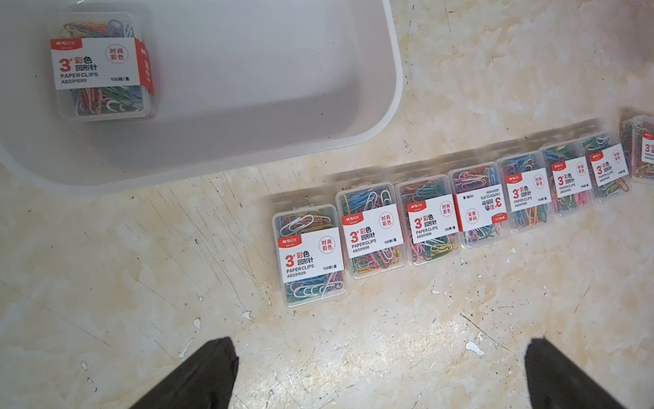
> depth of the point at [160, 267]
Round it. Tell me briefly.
The z-distance from the camera to the point at [160, 267] is 10 in.
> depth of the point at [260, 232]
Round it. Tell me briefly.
The z-distance from the camera to the point at [260, 232] is 11 in.
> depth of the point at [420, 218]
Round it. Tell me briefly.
The z-distance from the camera to the point at [420, 218] is 10 in.
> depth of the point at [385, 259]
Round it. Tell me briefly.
The z-distance from the camera to the point at [385, 259] is 10 in.
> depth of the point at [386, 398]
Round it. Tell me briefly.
The z-distance from the camera to the point at [386, 398] is 11 in.
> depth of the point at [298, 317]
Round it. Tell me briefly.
The z-distance from the camera to the point at [298, 317] is 11 in.
